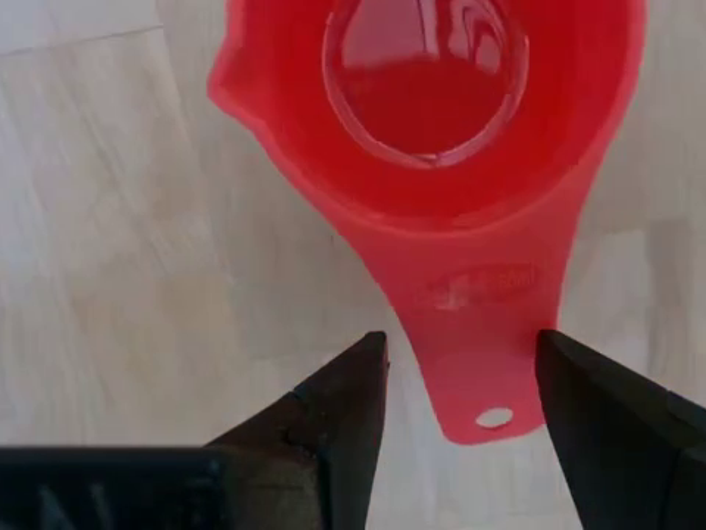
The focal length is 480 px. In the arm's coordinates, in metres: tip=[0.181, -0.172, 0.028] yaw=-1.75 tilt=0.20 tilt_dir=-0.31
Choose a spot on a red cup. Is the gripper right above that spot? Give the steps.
Red cup: at (430, 109)
Spot straight below the gripper: (459, 348)
Gap right in the picture ≈ -0.005 m
Gap up in the picture ≈ 0.057 m
Picture right, in the arm's axes = (cos(yaw), sin(yaw)) = (cos(-1.75), sin(-1.75)) = (-0.178, -0.984)
Picture up, in the arm's axes = (-sin(yaw), cos(yaw)) = (0.984, -0.178)
Move = gap right · picture right + gap up · picture up = -0.005 · (-0.178, -0.984) + 0.057 · (0.984, -0.178) = (0.057, -0.005) m
New position = tip + move = (0.181, -0.172) + (0.057, -0.005) = (0.238, -0.177) m
Distance to move = √(0.057² + (-0.005)²) = 0.057 m
Lined up (within 0.02 m)? 0.057 ≥ 0.02, so no
